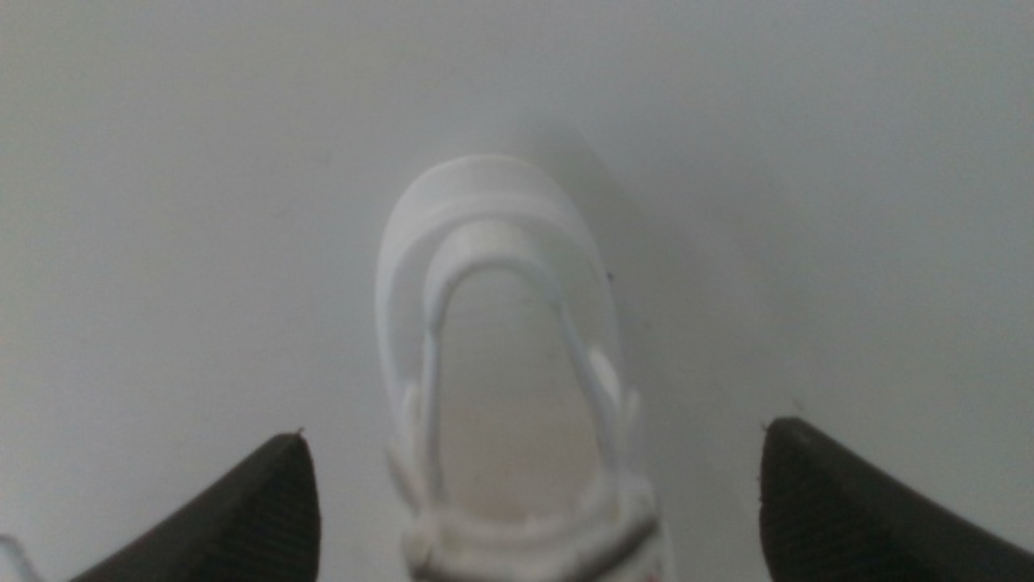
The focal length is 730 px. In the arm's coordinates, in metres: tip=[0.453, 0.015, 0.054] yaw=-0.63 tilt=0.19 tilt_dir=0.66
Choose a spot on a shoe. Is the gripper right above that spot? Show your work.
Shoe: at (509, 372)
Going straight down, the gripper lands at: (531, 392)
Offset right in the picture ≈ -0.004 m
Offset up in the picture ≈ 0.004 m
Picture right, in the arm's axes = (cos(yaw), sin(yaw)) = (cos(-0.63), sin(-0.63)) = (0.808, -0.589)
Picture up, in the arm's axes = (-sin(yaw), cos(yaw)) = (0.589, 0.808)
Move = offset right × picture right + offset up × picture up = -0.004 × (0.808, -0.589) + 0.004 × (0.589, 0.808) = (-0.001, 0.006) m
Goal = tip + move = (0.453, 0.015) + (-0.001, 0.006) = (0.452, 0.021) m
Length of the move = √((-0.001)² + 0.006²) = 0.006 m
Lined up (within 0.02 m)? 0.006 < 0.02, so yes
